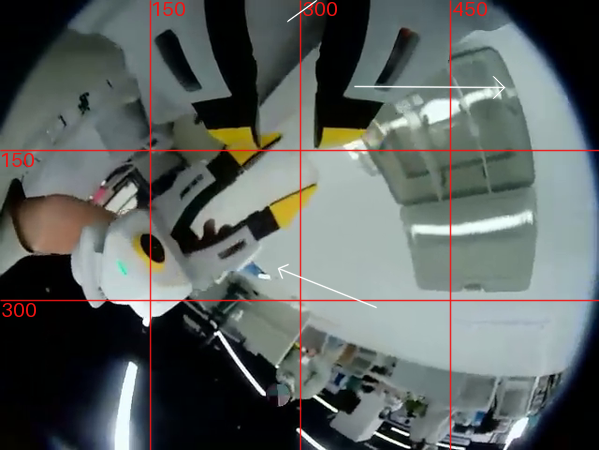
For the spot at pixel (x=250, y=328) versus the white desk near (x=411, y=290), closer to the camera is the white desk near (x=411, y=290).
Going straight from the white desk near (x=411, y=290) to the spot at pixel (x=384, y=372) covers 279 cm.
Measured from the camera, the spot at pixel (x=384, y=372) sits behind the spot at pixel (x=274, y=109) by 186 cm.
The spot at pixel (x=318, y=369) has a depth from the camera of 121 cm.
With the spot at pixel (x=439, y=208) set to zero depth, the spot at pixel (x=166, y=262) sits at -5 cm.
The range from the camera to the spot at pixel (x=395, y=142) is 18 cm.
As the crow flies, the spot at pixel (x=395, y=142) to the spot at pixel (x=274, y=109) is 18 cm.
